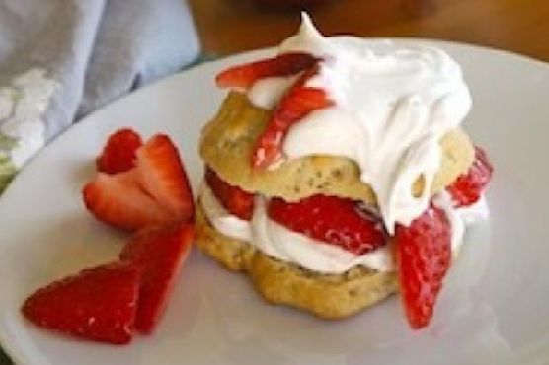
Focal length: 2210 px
- Between the biscuit at (303, 171) and the bottom biscuit at (295, 276), what's the distance? In mm, please. Reply in plain English.
- The estimated distance from the bottom biscuit at (295, 276) to the biscuit at (303, 171) is 32 mm.
- Can you estimate how wide the dessert on plate actually is? In mm, please. Reply in plain English.
- The span of the dessert on plate from edge to edge is 84 mm.
- what is distance between the whipped cream swirl at (376, 112) and the cream filling layer at (319, 249)
In mm, please. Reply in plain English.
- The distance from the whipped cream swirl at (376, 112) to the cream filling layer at (319, 249) is 41 mm.
